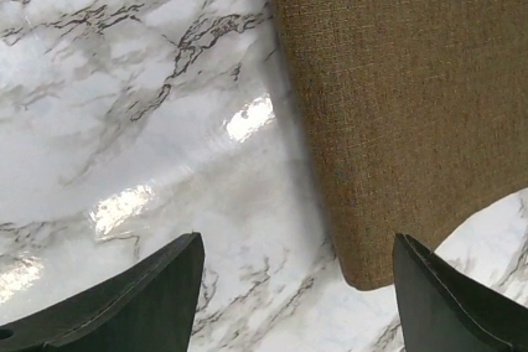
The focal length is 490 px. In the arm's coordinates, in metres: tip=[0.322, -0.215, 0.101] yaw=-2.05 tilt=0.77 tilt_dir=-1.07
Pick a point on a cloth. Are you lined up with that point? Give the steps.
Cloth: pixel (446, 55)
Where the gripper would land, going straight down: (215, 183)
Offset right in the image: about 0.124 m
Offset up in the image: about 0.056 m
Image right, in the arm's axes = (cos(yaw), sin(yaw)) = (cos(-2.05), sin(-2.05)) = (-0.461, -0.887)
Image up, in the arm's axes = (-sin(yaw), cos(yaw)) = (0.887, -0.461)
Move = offset right * image right + offset up * image up = 0.124 * (-0.461, -0.887) + 0.056 * (0.887, -0.461) = (-0.007, -0.136) m
Goal = tip + move = (0.322, -0.215) + (-0.007, -0.136) = (0.315, -0.351) m
Distance to move = sqrt((-0.007)^2 + (-0.136)^2) = 0.136 m
Lined up (within 0.02 m)? 0.136 >= 0.02, so no
